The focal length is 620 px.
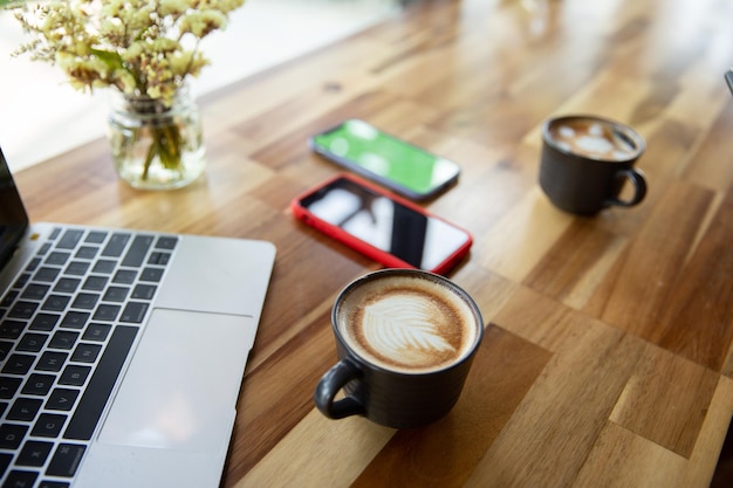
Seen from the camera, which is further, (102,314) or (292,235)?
(292,235)

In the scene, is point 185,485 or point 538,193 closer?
point 185,485

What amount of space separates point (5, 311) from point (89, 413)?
170 millimetres

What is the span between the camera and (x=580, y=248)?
76 cm

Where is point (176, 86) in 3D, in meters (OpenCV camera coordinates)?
(-0.22, -0.18, 0.72)

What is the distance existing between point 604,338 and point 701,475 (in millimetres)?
160

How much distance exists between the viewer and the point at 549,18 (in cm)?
141

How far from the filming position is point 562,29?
53.5 inches

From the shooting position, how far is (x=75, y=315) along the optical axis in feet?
1.99

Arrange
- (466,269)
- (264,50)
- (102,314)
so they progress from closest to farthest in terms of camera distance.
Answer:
1. (102,314)
2. (466,269)
3. (264,50)

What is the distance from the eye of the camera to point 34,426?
501 mm

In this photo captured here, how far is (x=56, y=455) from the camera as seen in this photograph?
48cm

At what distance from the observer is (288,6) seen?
2.07 meters

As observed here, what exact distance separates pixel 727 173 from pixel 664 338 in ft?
1.33

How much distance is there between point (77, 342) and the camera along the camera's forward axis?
1.89 feet

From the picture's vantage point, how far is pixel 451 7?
1431 mm

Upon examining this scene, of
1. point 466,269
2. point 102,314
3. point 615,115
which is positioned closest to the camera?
point 102,314

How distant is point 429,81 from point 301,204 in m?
0.46

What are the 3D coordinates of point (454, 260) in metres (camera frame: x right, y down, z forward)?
(0.10, 0.02, 0.71)

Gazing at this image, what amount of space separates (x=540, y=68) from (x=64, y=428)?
102 centimetres

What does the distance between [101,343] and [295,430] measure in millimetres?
203

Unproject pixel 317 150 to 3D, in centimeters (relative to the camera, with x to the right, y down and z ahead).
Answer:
(-7, -13, 89)

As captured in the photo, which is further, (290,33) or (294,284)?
(290,33)
